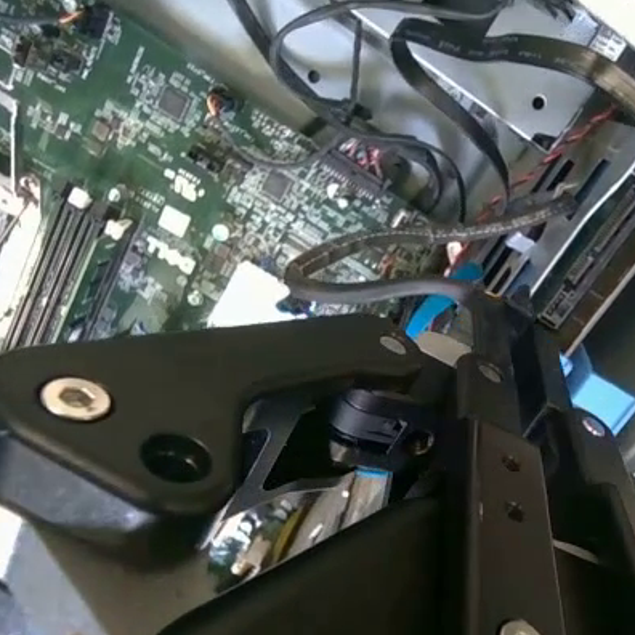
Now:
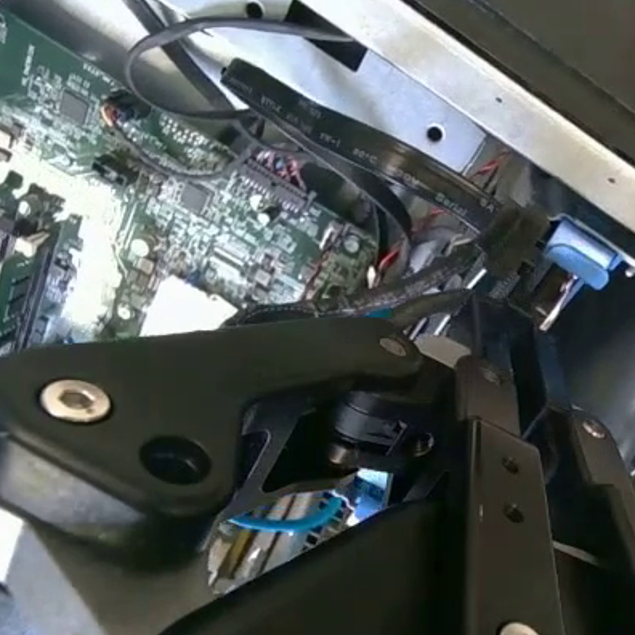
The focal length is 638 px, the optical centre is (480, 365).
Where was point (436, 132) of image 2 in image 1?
[540, 102]
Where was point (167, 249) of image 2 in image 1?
[243, 236]
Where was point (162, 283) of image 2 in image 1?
[236, 268]
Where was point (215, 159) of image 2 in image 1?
[299, 150]
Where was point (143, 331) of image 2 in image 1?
[210, 318]
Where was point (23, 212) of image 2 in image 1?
[112, 199]
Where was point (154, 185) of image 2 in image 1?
[238, 174]
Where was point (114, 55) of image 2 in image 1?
[212, 58]
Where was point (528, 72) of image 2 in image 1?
out of view
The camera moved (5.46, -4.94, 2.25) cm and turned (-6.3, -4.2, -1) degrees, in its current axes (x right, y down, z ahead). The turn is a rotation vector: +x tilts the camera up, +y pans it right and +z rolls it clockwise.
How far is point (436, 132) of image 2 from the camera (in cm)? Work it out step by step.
In image 1: (540, 102)
Lens distortion: small
Without the rotation = (540, 102) rotated by (6.3, 4.2, 1) degrees = (598, 14)
Parallax in x = 598 - 436 = 162 px
Pixels from centre = 598 - 480 = 118 px
Depth = (focal length * move right - pixels from centre * move ahead) / parallax = (638 * 5.46 - 118 * 2.25) / 162 = (3483.48 - 265.5) / 162 = 3217.98 / 162 = 19.9 cm
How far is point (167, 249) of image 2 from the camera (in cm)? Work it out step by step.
In image 1: (243, 236)
Lens distortion: small
Without the rotation = (243, 236) rotated by (6.3, 4.2, 1) degrees = (292, 161)
Parallax in x = 292 - 167 = 125 px
Pixels from centre = 292 - 480 = -188 px
Depth = (focal length * move right - pixels from centre * move ahead) / parallax = (638 * 5.46 - (-188) * 2.25) / 125 = (3483.48 - (-423)) / 125 = 3906.48 / 125 = 31.3 cm
